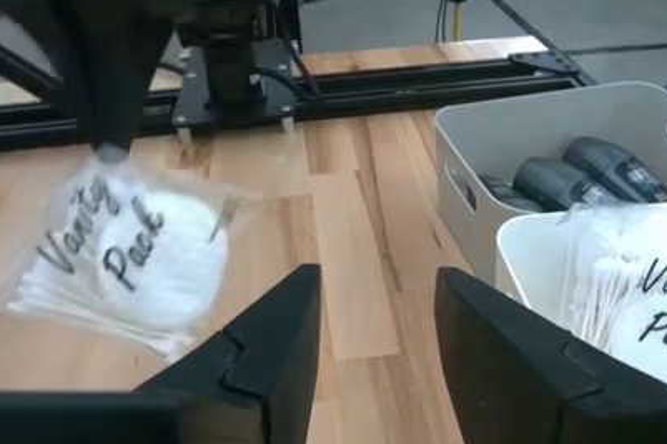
If the robot picked up the white bin at column 496, row 132 and carried it over to the white packet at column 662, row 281, would it move up or down in the image? Answer: Down
Pick the white bin at column 496, row 132 as your reference: is the white packet to the left or to the right in the frame? Answer: Right
Is the white bin at column 496, row 132 a place that the white packet reaches by moving closer to the camera or farther from the camera? Answer: Farther
